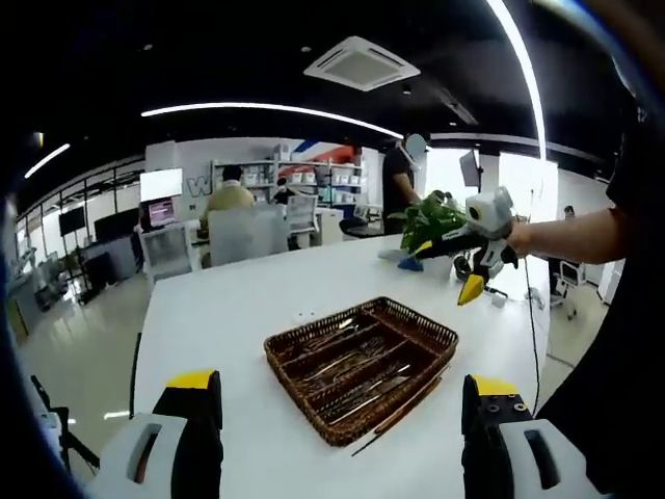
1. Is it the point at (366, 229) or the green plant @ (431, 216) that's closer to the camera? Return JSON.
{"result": "green plant @ (431, 216)"}
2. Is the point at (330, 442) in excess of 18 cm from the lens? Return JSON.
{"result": true}
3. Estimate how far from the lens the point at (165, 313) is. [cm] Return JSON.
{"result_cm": 50.0}
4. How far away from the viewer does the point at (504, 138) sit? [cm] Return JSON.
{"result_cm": 328.6}
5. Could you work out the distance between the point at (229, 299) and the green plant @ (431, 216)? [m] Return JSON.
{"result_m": 0.786}
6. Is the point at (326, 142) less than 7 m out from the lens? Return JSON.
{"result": true}
